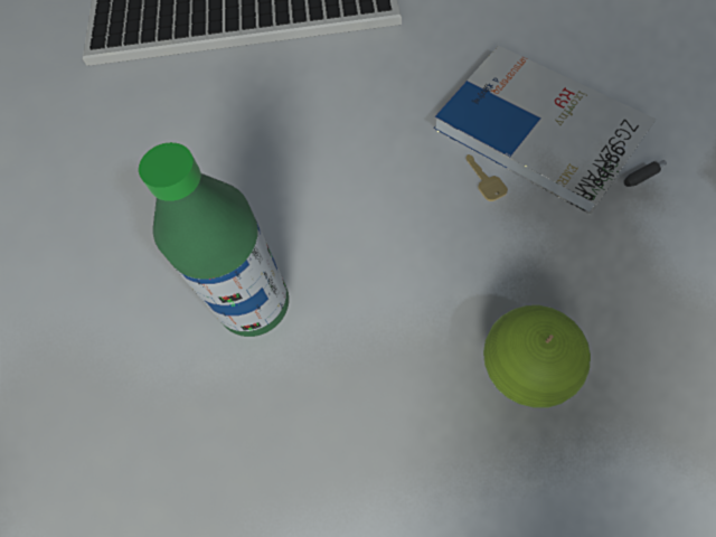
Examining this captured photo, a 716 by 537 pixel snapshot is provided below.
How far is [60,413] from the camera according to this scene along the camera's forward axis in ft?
1.434

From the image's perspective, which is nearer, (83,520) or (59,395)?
(83,520)

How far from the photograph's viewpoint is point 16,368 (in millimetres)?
456

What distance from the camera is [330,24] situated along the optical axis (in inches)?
23.38

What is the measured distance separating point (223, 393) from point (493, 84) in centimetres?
39.0

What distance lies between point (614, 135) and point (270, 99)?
34.5 cm

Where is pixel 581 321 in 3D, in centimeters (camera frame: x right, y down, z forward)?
(18.4, 4.4, 44.3)

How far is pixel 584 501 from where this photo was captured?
0.385m

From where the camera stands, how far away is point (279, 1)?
0.610m

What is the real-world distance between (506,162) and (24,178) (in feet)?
1.578

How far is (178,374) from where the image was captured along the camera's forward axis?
0.445 metres

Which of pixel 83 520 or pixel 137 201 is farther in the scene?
pixel 137 201

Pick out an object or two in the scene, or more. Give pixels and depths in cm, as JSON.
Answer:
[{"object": "plug", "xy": [643, 173], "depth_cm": 48.7}, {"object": "bottle", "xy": [214, 242], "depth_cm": 32.4}, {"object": "key", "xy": [488, 182], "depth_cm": 50.4}]

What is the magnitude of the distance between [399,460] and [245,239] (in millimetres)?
204

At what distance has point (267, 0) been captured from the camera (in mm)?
612

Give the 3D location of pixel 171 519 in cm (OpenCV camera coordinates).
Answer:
(-13.8, 18.6, 39.7)

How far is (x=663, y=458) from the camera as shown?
1.294 ft

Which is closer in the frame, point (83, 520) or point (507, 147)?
point (83, 520)
